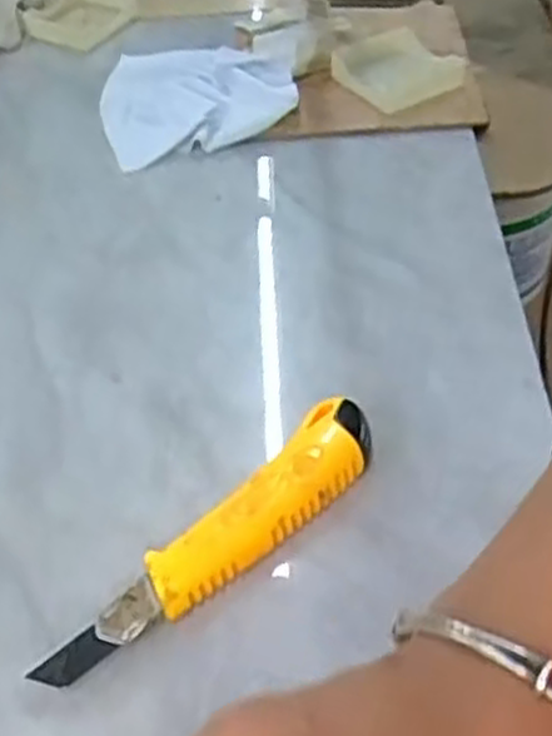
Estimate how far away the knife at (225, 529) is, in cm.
42.2
